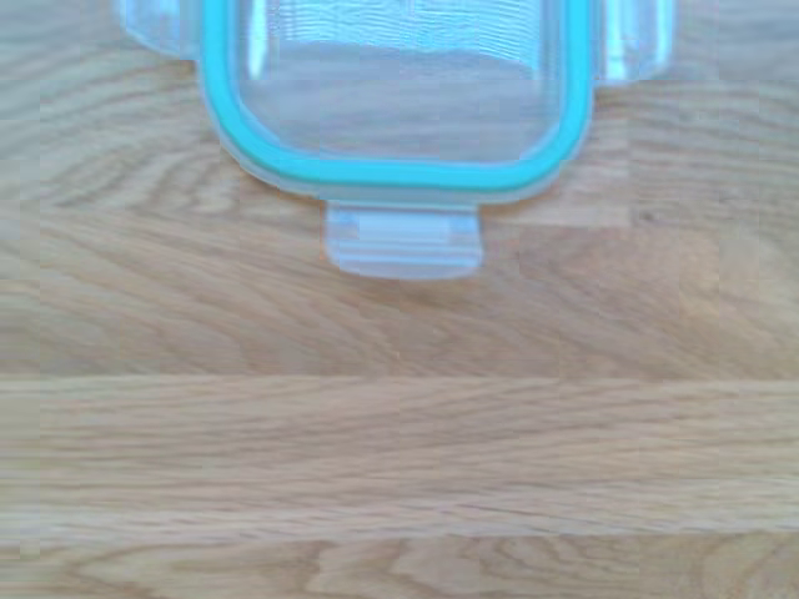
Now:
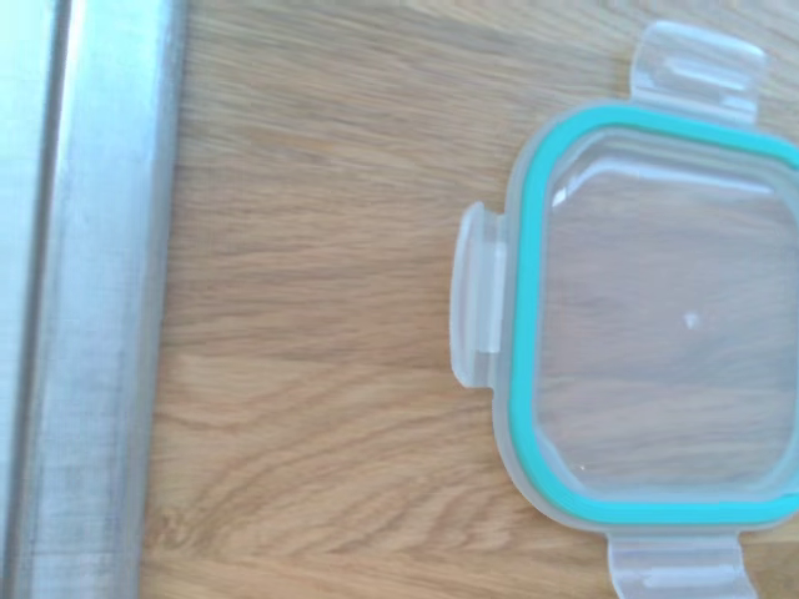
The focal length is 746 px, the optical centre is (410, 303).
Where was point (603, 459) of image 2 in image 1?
[328, 134]
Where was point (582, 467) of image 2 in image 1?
[305, 140]
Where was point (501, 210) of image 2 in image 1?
out of view
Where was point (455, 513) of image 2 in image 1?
[175, 178]
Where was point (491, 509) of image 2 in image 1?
[212, 176]
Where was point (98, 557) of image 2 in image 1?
out of view
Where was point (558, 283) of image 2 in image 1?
out of view
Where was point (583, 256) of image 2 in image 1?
out of view
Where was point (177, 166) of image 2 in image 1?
out of view
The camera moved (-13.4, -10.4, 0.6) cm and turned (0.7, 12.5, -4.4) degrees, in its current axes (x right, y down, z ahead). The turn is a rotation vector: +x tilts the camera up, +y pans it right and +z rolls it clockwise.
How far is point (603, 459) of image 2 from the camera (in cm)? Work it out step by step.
In image 1: (328, 134)
Lens distortion: small
Corrected for the turn = (328, 134) rotated by (-0.7, -12.5, 4.4) degrees = (171, 123)
Disparity in x = 171 - 603 = -432 px
Pixels from centre = 171 - 410 = -239 px
Depth = (focal length * move right - pixels from centre * move ahead) / disparity = (746 * (-13.4) - (-239) * 0.6) / (-432) = (-9996.4 - (-143.4)) / (-432) = -9853 / (-432) = 22.8 cm
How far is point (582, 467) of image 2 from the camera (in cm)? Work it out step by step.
In image 1: (305, 140)
Lens distortion: small
Corrected for the turn = (305, 140) rotated by (-0.7, -12.5, 4.4) degrees = (145, 126)
Disparity in x = 145 - 582 = -437 px
Pixels from centre = 145 - 410 = -265 px
Depth = (focal length * move right - pixels from centre * move ahead) / disparity = (746 * (-13.4) - (-265) * 0.6) / (-437) = (-9996.4 - (-159)) / (-437) = -9837.4 / (-437) = 22.5 cm
